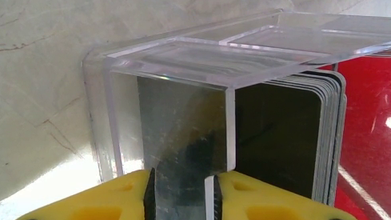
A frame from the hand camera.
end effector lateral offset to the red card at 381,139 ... 6.3 centimeters right
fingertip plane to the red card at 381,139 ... 1.0 centimeters
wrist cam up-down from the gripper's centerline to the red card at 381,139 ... 0.9 centimeters up
